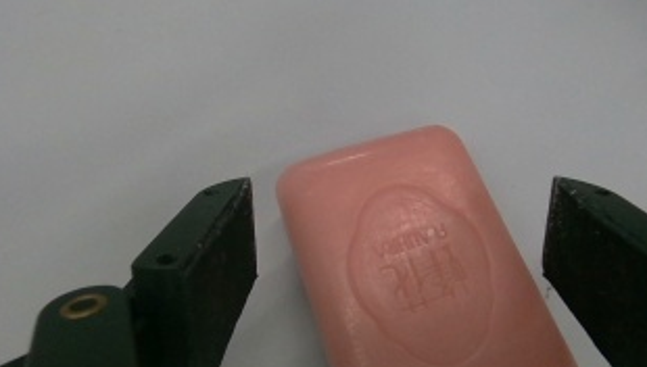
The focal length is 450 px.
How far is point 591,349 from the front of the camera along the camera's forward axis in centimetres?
12.0

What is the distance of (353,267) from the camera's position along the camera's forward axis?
0.10 metres

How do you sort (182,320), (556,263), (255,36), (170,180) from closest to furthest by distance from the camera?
(182,320) → (556,263) → (170,180) → (255,36)

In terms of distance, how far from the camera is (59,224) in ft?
0.46

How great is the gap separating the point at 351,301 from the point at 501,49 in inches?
4.60

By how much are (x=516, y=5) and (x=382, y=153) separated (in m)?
0.10

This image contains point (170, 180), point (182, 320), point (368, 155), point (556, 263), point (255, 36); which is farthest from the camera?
point (255, 36)

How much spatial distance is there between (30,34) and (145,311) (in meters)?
0.15

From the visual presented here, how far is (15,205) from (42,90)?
0.141 feet

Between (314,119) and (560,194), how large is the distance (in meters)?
0.09

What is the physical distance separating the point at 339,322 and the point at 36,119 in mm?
126

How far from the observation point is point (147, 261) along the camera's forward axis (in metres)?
0.07

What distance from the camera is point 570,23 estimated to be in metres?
0.17

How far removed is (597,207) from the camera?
8.0cm

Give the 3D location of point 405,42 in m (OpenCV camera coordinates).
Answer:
(0.031, -0.053, 0.167)

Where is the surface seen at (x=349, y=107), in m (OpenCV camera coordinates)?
(0.009, -0.026, 0.156)

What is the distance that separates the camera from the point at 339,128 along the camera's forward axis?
15.2 cm

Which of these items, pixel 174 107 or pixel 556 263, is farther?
pixel 174 107

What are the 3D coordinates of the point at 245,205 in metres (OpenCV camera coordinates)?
(-0.016, 0.004, 0.095)

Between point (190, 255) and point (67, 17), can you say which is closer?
point (190, 255)

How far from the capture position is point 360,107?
0.511 feet

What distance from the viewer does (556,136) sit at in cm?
14.9

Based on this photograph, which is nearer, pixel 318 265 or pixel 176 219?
pixel 176 219
